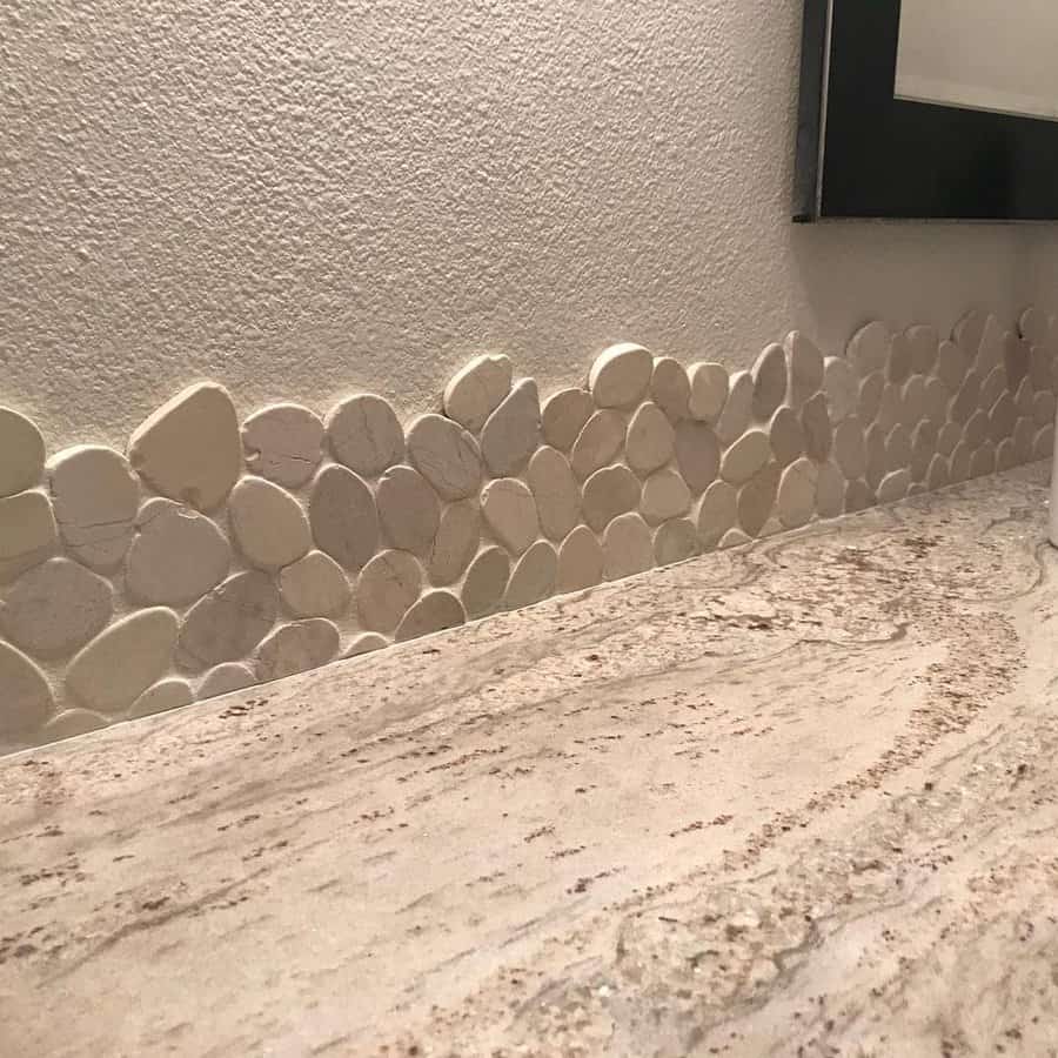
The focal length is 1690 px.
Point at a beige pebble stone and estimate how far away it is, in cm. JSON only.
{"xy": [191, 447], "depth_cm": 72.2}
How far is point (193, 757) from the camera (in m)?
0.71
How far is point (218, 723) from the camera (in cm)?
73.9
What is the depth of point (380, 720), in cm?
74.6
